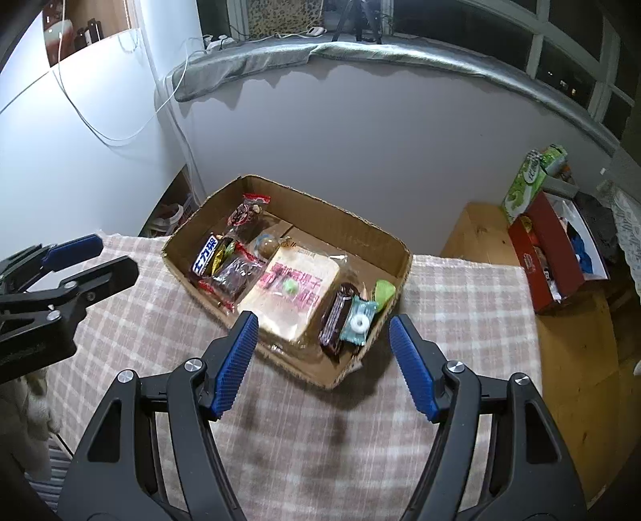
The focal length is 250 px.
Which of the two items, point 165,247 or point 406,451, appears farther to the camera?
point 165,247

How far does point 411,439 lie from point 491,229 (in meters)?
0.701

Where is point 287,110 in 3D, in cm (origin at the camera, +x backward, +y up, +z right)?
(-56.5, 37.1, -8.9)

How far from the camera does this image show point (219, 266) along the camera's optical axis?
282 millimetres

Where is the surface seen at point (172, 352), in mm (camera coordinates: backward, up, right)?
(-249, -123, -185)

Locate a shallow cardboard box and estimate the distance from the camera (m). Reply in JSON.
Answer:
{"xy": [320, 211], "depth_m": 0.301}

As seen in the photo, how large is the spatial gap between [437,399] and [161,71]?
856mm

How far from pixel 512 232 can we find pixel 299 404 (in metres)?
0.768

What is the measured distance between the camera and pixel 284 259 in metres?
0.281

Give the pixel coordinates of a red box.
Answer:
[554,256]

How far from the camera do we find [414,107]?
510 millimetres

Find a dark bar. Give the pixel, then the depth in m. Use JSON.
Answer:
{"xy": [335, 318], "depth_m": 0.235}

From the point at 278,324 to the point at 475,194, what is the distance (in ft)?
2.530

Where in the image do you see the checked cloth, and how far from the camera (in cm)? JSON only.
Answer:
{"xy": [320, 437], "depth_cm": 19.8}

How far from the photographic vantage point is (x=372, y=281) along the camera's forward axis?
29.1 cm

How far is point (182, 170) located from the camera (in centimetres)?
72.7

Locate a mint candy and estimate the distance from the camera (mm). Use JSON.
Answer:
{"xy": [358, 322], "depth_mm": 231}

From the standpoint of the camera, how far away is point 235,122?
599 millimetres

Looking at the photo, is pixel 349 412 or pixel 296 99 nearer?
pixel 349 412

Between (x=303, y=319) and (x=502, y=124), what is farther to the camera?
(x=502, y=124)

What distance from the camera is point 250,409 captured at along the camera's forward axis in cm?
21.5

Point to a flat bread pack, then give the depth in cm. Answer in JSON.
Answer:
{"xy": [294, 289], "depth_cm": 25.1}

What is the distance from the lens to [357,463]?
177 mm
